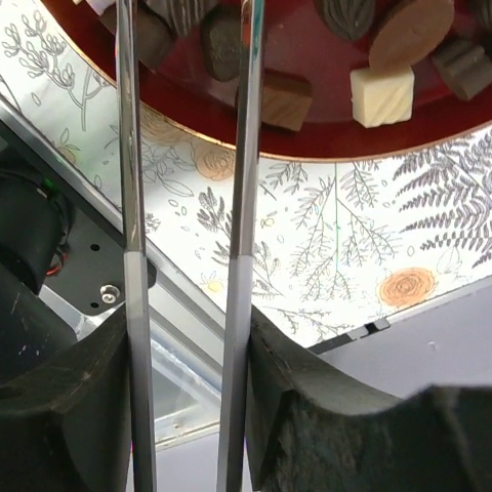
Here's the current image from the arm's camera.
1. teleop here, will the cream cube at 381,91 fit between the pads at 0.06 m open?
yes
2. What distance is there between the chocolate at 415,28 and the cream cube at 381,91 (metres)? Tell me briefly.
Looks like 0.029 m.
